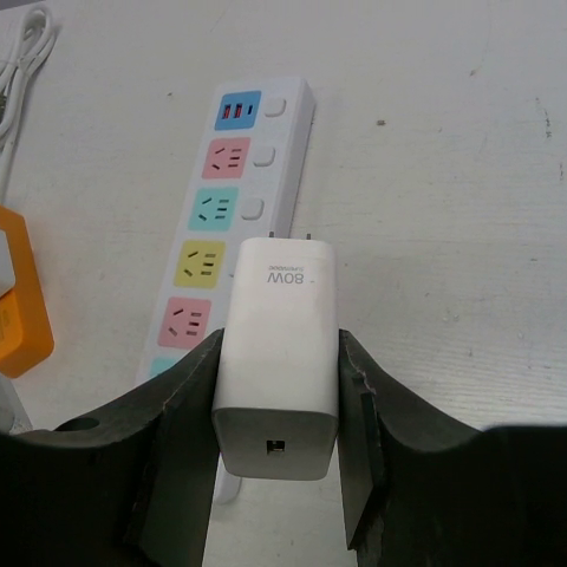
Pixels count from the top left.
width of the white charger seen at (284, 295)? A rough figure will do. 29 millimeters
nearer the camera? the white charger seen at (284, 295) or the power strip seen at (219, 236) the white charger
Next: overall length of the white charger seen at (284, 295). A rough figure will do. 71 millimeters
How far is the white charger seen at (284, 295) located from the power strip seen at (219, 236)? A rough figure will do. 204 millimeters
